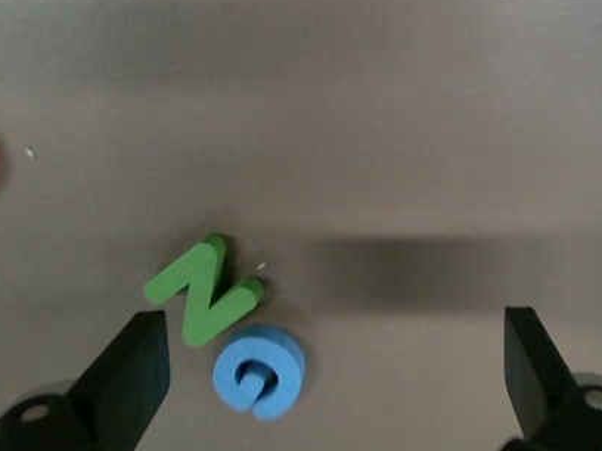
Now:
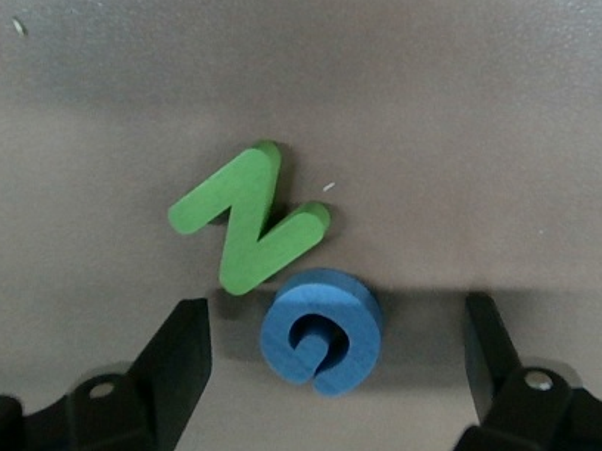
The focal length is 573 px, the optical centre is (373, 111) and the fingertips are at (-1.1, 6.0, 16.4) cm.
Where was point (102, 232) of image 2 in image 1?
[95, 300]
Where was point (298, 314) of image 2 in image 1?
[240, 360]
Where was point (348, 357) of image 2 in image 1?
[278, 390]
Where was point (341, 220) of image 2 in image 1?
[272, 289]
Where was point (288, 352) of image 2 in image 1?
[234, 387]
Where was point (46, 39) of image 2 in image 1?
[51, 159]
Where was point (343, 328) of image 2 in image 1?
[274, 369]
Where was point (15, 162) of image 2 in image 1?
[28, 250]
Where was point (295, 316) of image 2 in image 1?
[238, 361]
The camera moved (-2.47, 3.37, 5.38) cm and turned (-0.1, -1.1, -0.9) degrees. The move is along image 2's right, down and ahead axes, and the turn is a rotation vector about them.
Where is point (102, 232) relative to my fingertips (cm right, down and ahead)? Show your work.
In image 1: (95, 300)
Lens distortion: small
With the camera's turn undone = (95, 300) rotated by (0.1, 1.1, 0.9) degrees = (106, 293)
Disparity in y = 293 - 232 = 61 px
Pixels from centre = 293 - 111 = 182 px
Depth = (focal length * move down - pixels from centre * move ahead) / disparity = (573 * 3.37 - 182 * 5.38) / 61 = (1931.01 - 979.16) / 61 = 951.85 / 61 = 15.6 cm
Right of the camera = (x - centre x) * depth / focal length = (102 - 373) * 15.6 / 573 = -7.4 cm
Down from the camera = (y - centre y) * depth / focal length = (232 - 111) * 15.6 / 573 = 3.3 cm
From the fingertips = (right, down, depth) - fingertips = (-7.4, 3.3, 15.6) - (-1.1, 6.0, 16.4) = (-6.3, -2.7, -0.8) cm
Is that point where the fingertips would close? no
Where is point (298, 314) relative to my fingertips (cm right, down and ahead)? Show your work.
In image 1: (240, 360)
Lens distortion: small
With the camera's turn undone = (240, 360) rotated by (0.1, 1.1, 0.9) degrees = (248, 356)
Disparity in x = 248 - 298 = -50 px
Pixels from centre = 248 - 373 = -125 px
Depth = (focal length * move right - pixels from centre * move ahead) / disparity = (573 * (-2.47) - (-125) * 5.38) / (-50) = (-1415.31 - (-672.5)) / (-50) = -742.81 / (-50) = 14.9 cm
Right of the camera = (x - centre x) * depth / focal length = (298 - 373) * 14.9 / 573 = -2.0 cm
Down from the camera = (y - centre y) * depth / focal length = (314 - 111) * 14.9 / 573 = 5.3 cm
From the fingertips = (right, down, depth) - fingertips = (-2.0, 5.3, 14.9) - (-1.1, 6.0, 16.4) = (-0.9, -0.7, -1.5) cm
Is that point where the fingertips would close? yes
